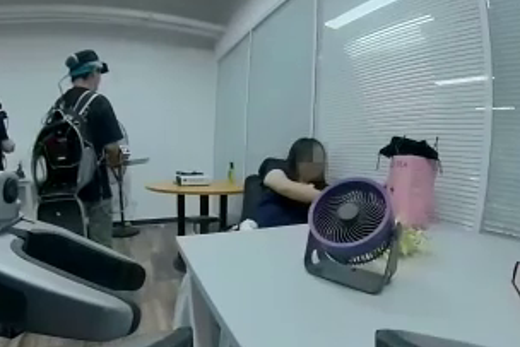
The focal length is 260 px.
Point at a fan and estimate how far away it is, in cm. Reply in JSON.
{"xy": [351, 226], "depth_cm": 44.6}
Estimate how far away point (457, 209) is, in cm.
94.2
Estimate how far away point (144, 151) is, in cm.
338.5
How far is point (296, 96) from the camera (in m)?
1.908
